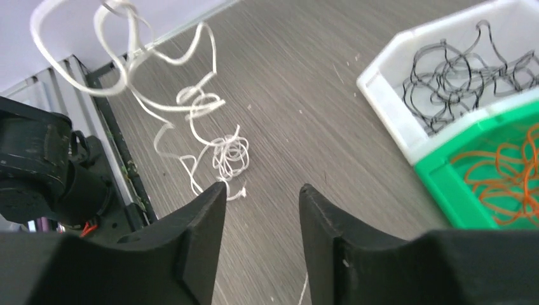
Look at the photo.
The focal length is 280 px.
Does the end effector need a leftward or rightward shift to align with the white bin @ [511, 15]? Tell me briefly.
The white bin @ [511, 15] is positioned to the gripper's right.
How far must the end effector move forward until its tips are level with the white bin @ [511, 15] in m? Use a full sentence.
In the gripper's forward direction, the gap from the tips to the white bin @ [511, 15] measures 0.213 m.
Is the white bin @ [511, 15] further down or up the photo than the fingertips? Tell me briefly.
The white bin @ [511, 15] is further up in the photo.
